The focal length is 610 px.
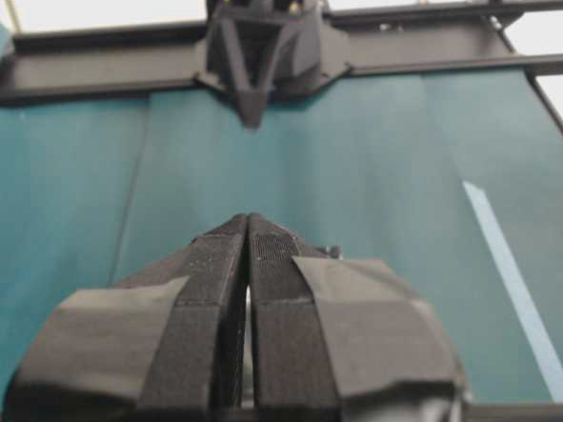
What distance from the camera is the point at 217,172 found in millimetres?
615

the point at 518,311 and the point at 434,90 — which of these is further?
the point at 434,90

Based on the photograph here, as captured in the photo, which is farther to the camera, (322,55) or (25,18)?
(25,18)

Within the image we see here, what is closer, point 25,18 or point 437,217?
point 437,217

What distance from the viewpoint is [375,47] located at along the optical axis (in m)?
0.80

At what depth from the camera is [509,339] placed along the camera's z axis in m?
0.45

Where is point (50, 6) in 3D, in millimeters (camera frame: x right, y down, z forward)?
(-525, -465, 1350)

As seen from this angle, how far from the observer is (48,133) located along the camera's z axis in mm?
693

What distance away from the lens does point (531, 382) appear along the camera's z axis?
0.42 metres

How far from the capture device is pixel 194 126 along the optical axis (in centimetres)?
68.1

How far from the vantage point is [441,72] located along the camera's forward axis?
74.2 cm

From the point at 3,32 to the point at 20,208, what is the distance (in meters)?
0.39

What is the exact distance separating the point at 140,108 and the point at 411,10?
1.346 ft

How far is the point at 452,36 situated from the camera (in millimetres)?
814

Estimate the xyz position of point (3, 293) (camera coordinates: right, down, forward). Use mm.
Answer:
(-236, 70, 508)

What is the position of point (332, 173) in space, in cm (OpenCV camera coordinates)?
(5.1, -3.7, 60.3)

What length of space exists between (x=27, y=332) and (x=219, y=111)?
335 mm

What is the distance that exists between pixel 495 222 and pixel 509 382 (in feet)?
0.54

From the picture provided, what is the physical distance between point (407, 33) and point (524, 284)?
0.46 meters

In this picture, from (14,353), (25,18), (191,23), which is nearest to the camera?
(14,353)

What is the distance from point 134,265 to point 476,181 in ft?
1.08

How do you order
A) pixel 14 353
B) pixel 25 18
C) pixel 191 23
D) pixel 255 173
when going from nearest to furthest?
1. pixel 14 353
2. pixel 255 173
3. pixel 191 23
4. pixel 25 18

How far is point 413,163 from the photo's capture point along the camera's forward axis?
23.98 inches
